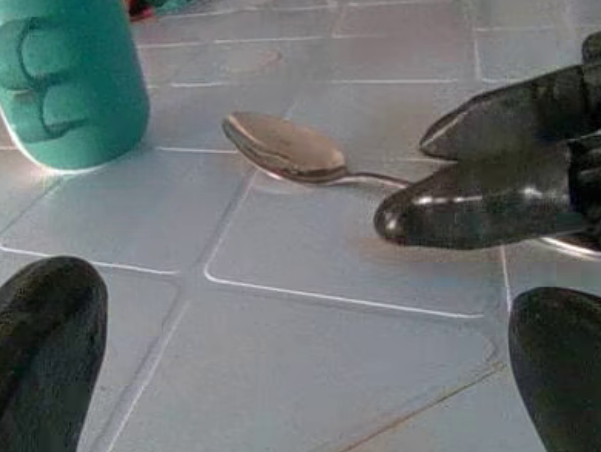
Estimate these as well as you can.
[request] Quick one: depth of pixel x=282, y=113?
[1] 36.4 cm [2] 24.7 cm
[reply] 1
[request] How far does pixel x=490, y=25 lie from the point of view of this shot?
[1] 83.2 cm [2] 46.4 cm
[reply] 2
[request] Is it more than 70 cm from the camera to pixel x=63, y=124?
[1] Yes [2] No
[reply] 2
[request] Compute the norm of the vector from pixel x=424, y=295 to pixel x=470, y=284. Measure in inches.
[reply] 0.6 in
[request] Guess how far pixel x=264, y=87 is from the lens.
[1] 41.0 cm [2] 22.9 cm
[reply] 1
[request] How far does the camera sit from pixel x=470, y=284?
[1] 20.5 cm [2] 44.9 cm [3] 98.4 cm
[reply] 1
